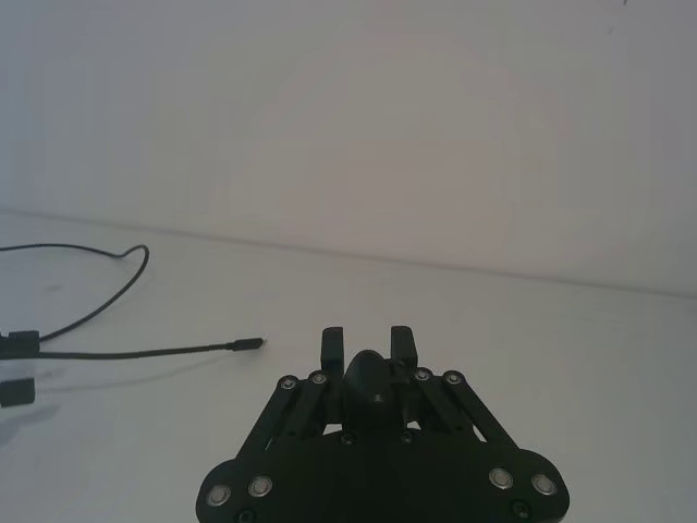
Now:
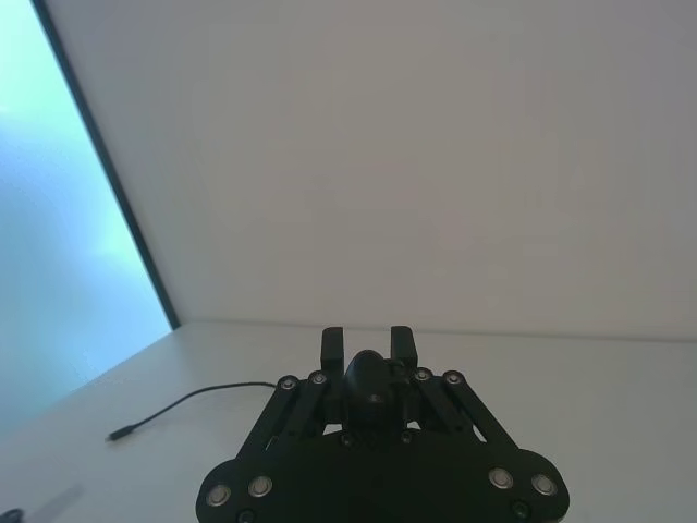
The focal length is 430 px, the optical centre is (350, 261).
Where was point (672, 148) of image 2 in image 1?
[486, 95]
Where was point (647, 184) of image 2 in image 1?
[463, 124]
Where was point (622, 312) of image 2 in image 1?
[427, 241]
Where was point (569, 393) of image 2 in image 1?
[367, 301]
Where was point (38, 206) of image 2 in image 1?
out of view
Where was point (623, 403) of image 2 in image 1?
[408, 311]
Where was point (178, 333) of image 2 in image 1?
out of view
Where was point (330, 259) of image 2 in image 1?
[160, 149]
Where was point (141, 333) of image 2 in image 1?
out of view
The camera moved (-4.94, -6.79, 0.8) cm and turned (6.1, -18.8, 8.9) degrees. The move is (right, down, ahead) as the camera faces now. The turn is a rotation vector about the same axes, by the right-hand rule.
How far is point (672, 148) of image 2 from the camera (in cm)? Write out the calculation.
Match in image 1: (486, 95)
Lens distortion: small
Corrected for the turn = (486, 95) rotated by (-6.1, 18.8, -8.9) degrees = (626, 90)
Disparity in y = 90 - 148 = -58 px
Pixels from centre = 90 - 261 = -171 px
Depth = (focal length · move down - pixels from centre · move ahead) / disparity = (430 · (-6.79) - (-171) · 0.8) / (-58) = (-2919.7 - (-136.8)) / (-58) = -2782.9 / (-58) = 48.0 cm
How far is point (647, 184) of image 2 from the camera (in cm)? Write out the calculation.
Match in image 1: (463, 124)
Lens distortion: small
Corrected for the turn = (463, 124) rotated by (-6.1, 18.8, -8.9) degrees = (604, 128)
Disparity in y = 128 - 184 = -56 px
Pixels from centre = 128 - 261 = -133 px
Depth = (focal length · move down - pixels from centre · move ahead) / disparity = (430 · (-6.79) - (-133) · 0.8) / (-56) = (-2919.7 - (-106.4)) / (-56) = -2813.3 / (-56) = 50.2 cm
